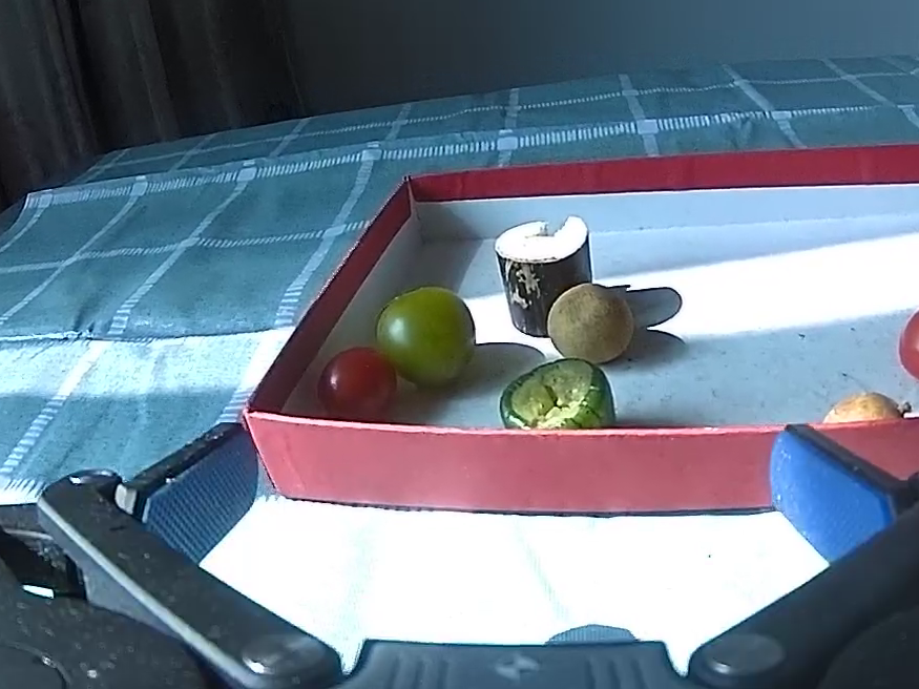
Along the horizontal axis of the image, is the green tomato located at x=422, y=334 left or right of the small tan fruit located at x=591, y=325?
left
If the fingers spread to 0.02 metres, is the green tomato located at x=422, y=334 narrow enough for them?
no
